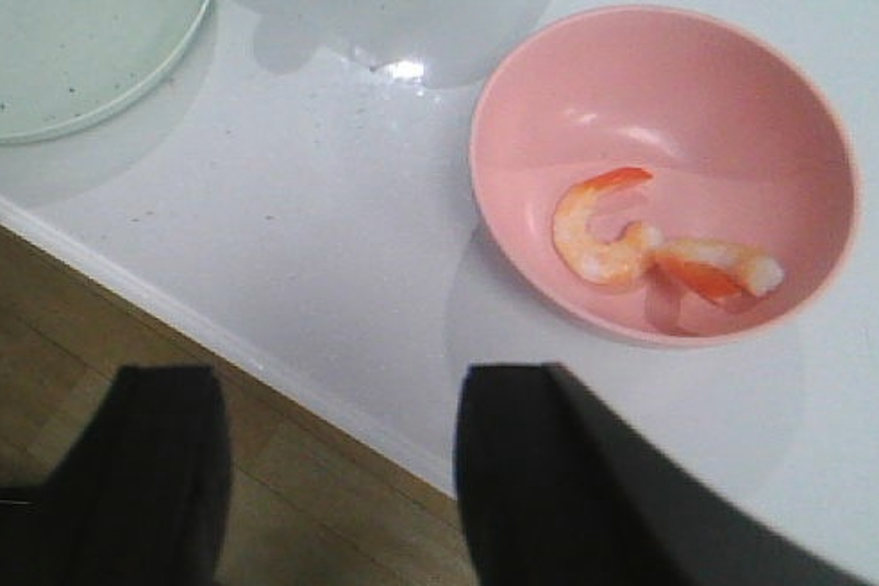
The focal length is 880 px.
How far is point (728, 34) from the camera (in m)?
0.340
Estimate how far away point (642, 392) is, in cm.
34.0
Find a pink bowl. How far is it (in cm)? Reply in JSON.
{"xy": [674, 93], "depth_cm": 36.1}
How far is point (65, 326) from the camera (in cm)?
117.6
